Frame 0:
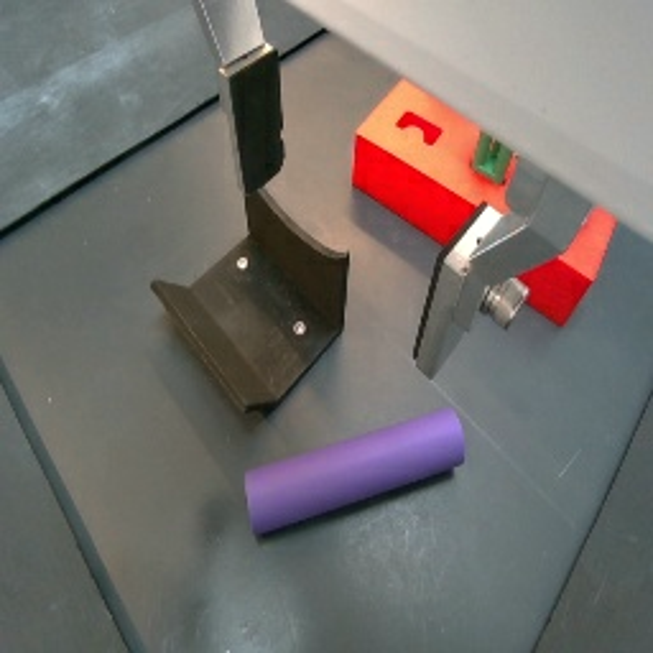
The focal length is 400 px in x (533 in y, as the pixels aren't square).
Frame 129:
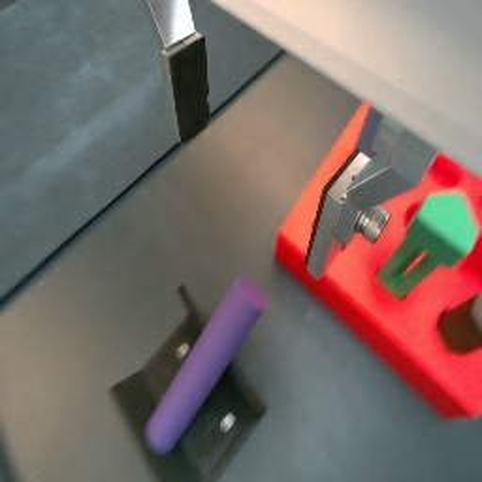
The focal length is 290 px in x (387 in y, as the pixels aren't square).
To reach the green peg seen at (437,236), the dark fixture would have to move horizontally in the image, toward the right.
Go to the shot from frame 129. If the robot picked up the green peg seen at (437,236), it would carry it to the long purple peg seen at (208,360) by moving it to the left in the frame.
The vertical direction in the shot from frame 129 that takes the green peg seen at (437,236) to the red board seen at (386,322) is down.
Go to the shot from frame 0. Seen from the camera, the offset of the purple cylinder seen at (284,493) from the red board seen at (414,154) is 0.112 metres left, 0.203 metres down and 0.118 metres back.
